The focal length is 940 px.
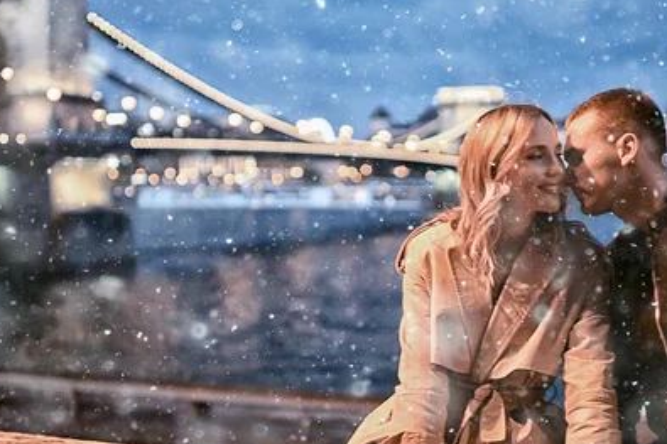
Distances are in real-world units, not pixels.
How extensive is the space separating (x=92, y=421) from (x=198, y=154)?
10.3 meters

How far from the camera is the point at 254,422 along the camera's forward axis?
8.33 m

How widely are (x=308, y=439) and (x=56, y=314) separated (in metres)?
14.5

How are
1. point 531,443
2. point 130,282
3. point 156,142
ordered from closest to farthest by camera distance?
point 531,443 < point 156,142 < point 130,282

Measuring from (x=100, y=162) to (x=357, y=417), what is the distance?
1674 cm

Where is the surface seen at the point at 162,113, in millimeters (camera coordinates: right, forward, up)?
(-4185, 23445, 2653)

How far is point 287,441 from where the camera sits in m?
8.01

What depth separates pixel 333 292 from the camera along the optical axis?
2504cm

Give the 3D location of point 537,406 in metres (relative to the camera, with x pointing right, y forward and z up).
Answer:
(0.37, 1.71, -0.34)

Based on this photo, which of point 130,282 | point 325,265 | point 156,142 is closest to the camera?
point 156,142

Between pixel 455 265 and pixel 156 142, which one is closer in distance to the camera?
pixel 455 265

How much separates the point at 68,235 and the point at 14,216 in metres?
1.71

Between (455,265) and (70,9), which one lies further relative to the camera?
(70,9)

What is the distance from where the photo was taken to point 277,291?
26007 mm

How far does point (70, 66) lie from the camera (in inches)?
1100

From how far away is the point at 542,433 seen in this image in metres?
1.67

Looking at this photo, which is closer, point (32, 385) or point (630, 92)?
point (630, 92)

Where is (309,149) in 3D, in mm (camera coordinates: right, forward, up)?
(-415, 16750, 1283)

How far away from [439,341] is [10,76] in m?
27.3

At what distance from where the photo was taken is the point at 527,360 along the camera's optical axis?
1655 millimetres

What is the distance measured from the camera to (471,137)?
173 cm

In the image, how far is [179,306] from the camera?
2251cm

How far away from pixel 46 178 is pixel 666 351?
21.5 m
